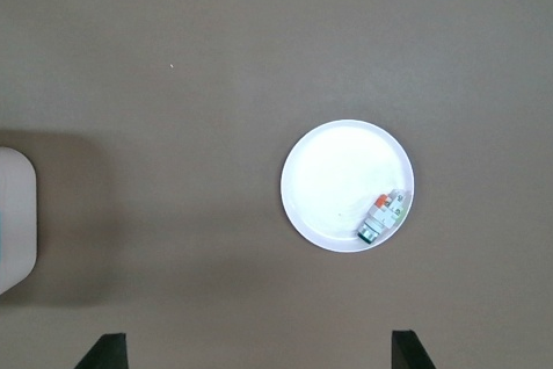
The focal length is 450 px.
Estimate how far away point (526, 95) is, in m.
0.624
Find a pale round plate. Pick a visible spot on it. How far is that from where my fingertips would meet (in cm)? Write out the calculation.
Where the fingertips would meet: pixel (259, 340), depth ≈ 16.4 cm
Pale round plate: pixel (347, 163), depth ≈ 63.3 cm
Ahead = object depth − fingertip depth = 63.3 − 16.4 = 46.9 cm
Right of the fingertips ≈ 9.3 cm
Down from the fingertips ≈ -7.9 cm
Straight-line distance = √(ahead² + right² + down²) = √(46.9² + 9.3² + (-7.9)²) = 48.5 cm
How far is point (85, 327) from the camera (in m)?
0.662
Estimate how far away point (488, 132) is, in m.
0.629
